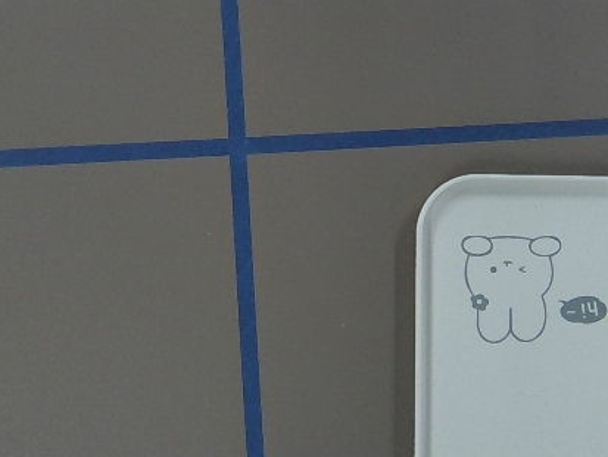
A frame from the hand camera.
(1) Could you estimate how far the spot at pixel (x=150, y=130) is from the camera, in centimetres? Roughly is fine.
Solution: around 39 cm
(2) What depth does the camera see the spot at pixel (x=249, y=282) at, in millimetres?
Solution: around 397 mm
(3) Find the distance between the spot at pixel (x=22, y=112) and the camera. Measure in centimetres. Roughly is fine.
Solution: around 39 cm
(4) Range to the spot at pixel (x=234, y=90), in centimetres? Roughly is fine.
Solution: around 40 cm
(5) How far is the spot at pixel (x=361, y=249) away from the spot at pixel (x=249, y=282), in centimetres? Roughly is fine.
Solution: around 7 cm
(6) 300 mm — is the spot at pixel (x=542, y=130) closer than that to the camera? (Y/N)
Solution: N
